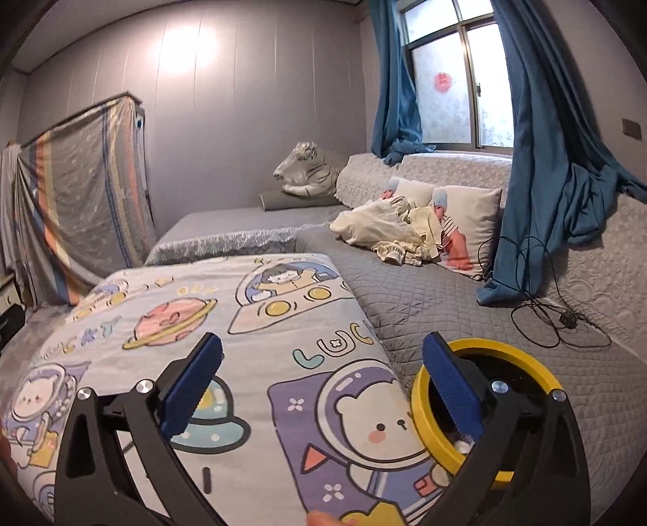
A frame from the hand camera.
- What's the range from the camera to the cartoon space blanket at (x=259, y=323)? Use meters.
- 0.394 m.
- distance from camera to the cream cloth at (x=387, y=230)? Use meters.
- 1.030 m.
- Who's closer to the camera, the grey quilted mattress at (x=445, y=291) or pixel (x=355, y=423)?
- Pixel (x=355, y=423).
